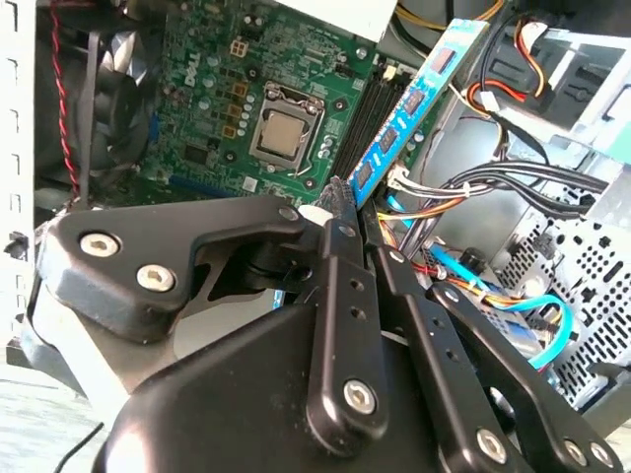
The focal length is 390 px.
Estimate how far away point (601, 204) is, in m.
0.208
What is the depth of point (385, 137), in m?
0.160
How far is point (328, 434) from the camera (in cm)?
6.2
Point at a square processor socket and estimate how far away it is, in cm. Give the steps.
Position in the image: (290, 117)
Opposite edges: (274, 164), (297, 90)
Apparent size = sqrt((297 - 274)**2 + (164 - 90)**2) = 77 px
Actual size ~ 6.5 cm
Depth = focal length * actual size / apparent size = 390 * 6.5 / 77 = 32.9 cm
